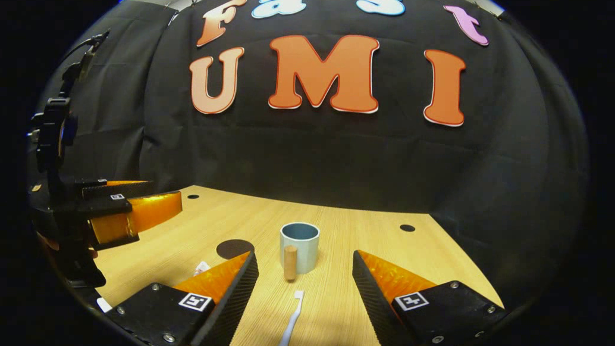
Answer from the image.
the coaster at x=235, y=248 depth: 39 cm
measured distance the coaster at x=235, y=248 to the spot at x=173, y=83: 80 cm
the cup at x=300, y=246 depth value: 30 cm
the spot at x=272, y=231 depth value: 48 cm
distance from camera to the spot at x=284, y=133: 60 cm
